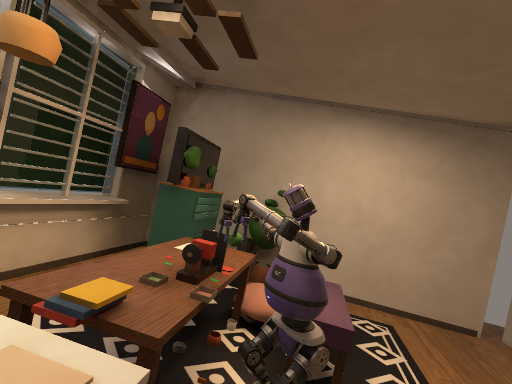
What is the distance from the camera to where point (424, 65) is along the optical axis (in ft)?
9.890

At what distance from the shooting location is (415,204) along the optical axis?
4.324 metres

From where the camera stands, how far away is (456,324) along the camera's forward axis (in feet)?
13.638

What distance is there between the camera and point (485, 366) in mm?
3220

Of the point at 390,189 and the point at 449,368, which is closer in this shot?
the point at 449,368

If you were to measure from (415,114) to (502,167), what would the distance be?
1380 mm

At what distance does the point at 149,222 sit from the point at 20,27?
366.4cm

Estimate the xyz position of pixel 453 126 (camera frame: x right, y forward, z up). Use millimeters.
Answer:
(2872, 4265, 952)

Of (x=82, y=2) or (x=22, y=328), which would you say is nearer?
(x=22, y=328)

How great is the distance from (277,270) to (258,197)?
10.115 feet

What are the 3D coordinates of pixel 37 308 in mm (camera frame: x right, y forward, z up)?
(-832, 1116, -443)

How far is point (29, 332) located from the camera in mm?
1003

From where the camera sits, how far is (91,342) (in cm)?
215.6

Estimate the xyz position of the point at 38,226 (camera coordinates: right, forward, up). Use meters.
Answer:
(-2.288, 3.085, -0.363)

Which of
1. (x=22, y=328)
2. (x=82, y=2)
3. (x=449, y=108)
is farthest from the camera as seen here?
(x=449, y=108)

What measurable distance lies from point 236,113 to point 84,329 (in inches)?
145.56

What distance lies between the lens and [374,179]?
4.451 metres

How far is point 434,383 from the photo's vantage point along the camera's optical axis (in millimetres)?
2637

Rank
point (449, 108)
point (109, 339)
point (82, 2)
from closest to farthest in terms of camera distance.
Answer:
1. point (109, 339)
2. point (82, 2)
3. point (449, 108)

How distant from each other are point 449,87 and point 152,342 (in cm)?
386.9

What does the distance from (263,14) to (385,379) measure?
342.4cm

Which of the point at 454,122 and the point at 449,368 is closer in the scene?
the point at 449,368

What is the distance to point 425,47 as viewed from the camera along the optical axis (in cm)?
270.9
